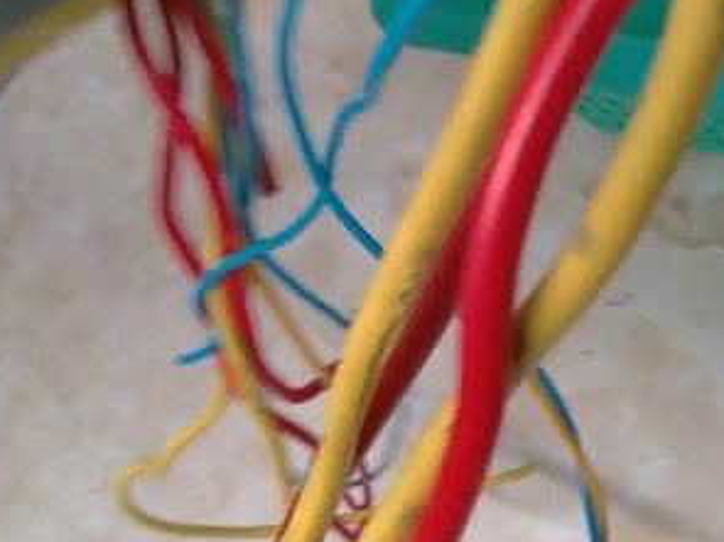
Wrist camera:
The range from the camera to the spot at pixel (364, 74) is 478mm.
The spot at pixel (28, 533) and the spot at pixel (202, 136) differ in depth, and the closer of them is the spot at pixel (202, 136).
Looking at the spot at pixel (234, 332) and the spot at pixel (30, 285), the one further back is the spot at pixel (30, 285).
